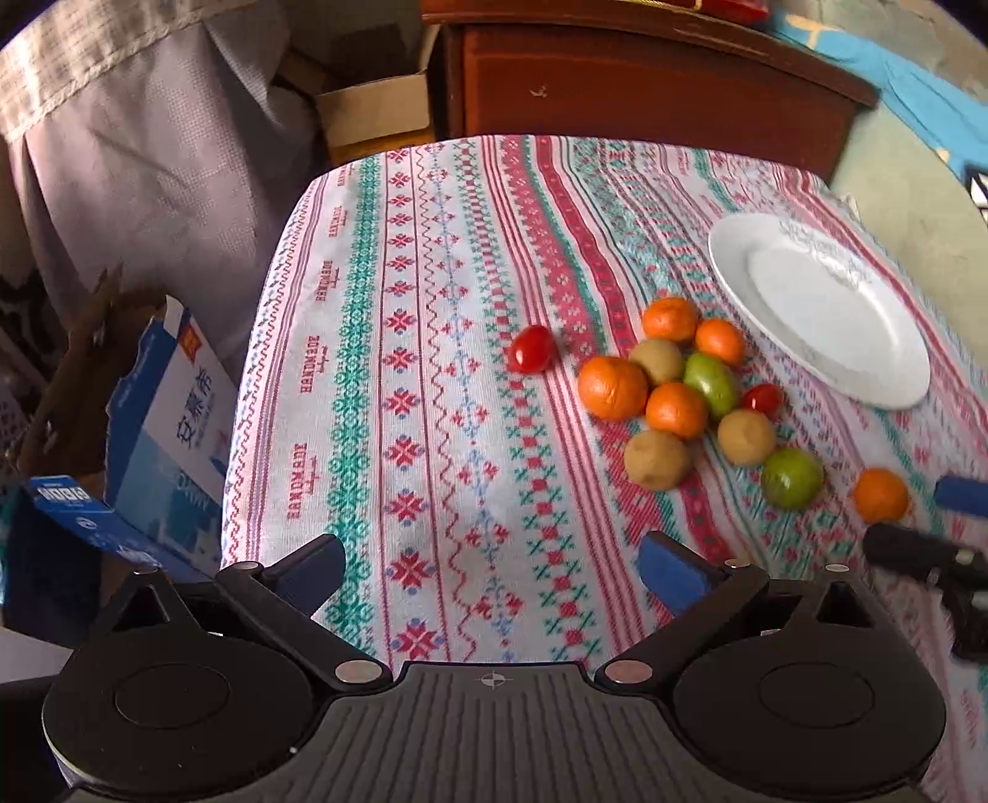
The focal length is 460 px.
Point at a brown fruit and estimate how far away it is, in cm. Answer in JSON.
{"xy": [656, 458], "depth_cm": 18.4}
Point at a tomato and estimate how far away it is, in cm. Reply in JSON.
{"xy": [530, 353], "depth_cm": 22.4}
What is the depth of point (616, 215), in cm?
32.0
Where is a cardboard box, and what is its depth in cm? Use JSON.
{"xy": [125, 447], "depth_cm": 29.9}
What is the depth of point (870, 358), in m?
0.246
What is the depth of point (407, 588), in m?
0.168
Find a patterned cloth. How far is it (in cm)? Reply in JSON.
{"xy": [488, 517], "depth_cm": 18.9}
